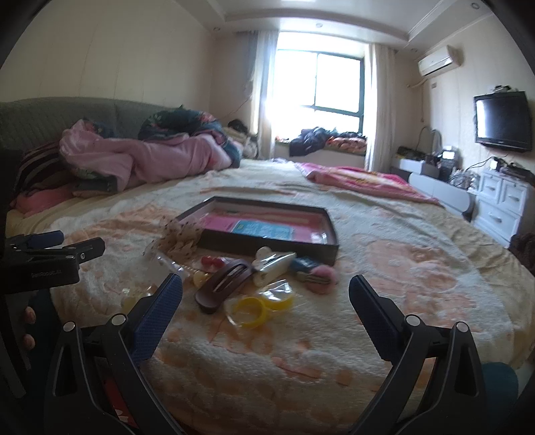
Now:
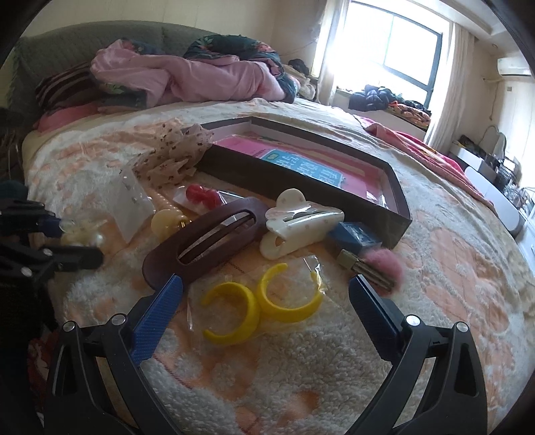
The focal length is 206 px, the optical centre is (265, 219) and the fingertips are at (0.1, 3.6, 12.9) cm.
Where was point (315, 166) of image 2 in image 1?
[271, 226]
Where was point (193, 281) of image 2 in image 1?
[225, 302]
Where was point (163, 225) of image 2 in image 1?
[199, 280]
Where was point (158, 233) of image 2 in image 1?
[197, 285]
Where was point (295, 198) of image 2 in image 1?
[265, 252]
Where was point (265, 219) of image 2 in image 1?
[252, 266]
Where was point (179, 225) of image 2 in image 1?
[206, 278]
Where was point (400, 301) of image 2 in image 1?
[341, 290]
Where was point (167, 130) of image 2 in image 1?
[167, 220]
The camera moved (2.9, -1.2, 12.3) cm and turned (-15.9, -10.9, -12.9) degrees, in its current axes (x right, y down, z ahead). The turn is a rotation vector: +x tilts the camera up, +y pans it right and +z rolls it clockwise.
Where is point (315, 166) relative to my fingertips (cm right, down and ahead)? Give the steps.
Match in image 1: (271, 226)
Lens distortion: small
Corrected for the turn = (271, 226) rotated by (15.9, 10.9, 12.9) degrees = (316, 173)
Shift in y = 173 - 166 = 7 px, too small to triangulate
Depth by eye ≈ 30.9 cm
Right of the camera ≈ 7.9 cm
Down from the camera ≈ -8.4 cm
Offset = (right, down, depth) - fingertips = (7.9, -8.4, 30.9) - (0.1, 3.6, 12.9) = (7.8, -12.0, 18.0) cm
Between the fingers? no
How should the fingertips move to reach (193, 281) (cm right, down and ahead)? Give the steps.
Match in image 1: (225, 302)
Lens distortion: small
Corrected for the turn = (225, 302) rotated by (15.9, 10.9, 12.9) degrees = (256, 234)
Shift in x = 256 - 193 = 63 px
Pixels from centre = 256 - 265 = -9 px
Depth = (focal length × move right - pixels from centre × move ahead) / shift = (206 × 2.9 - (-9) × 12.3) / 63 = (597.4 - (-110.7)) / 63 = 708.1 / 63 = 11.2 cm
Right of the camera ≈ -4.2 cm
Down from the camera ≈ 3.6 cm
Offset = (right, down, depth) - fingertips = (-4.2, 3.6, 11.2) - (0.1, 3.6, 12.9) = (-4.3, 0.0, -1.7) cm
Between the fingers? maybe
